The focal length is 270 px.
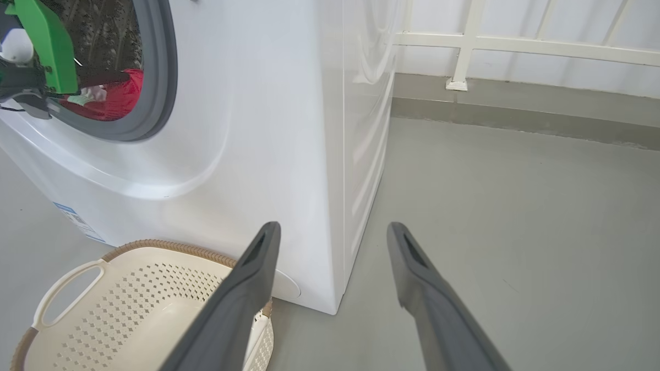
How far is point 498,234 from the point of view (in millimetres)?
531

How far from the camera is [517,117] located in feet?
2.641

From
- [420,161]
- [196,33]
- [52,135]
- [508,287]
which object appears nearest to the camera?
[196,33]

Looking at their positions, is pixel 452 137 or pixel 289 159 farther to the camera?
pixel 452 137

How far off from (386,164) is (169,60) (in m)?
0.569

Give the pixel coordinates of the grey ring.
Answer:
(159, 71)

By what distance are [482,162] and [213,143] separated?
0.679 metres

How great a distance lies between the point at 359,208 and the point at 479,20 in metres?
0.723

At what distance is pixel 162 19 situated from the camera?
0.193 meters

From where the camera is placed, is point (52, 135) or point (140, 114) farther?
point (52, 135)

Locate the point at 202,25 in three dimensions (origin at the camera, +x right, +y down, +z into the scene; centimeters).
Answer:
(-9.1, -11.5, 18.6)

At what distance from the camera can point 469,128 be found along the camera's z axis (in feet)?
2.706

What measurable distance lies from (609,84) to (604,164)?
0.382 m

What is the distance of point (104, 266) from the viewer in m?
0.373

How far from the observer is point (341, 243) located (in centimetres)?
31.8

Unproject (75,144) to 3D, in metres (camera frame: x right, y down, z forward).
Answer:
(-0.350, -0.057, 0.349)

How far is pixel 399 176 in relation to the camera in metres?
0.674

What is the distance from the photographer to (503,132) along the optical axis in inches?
31.60
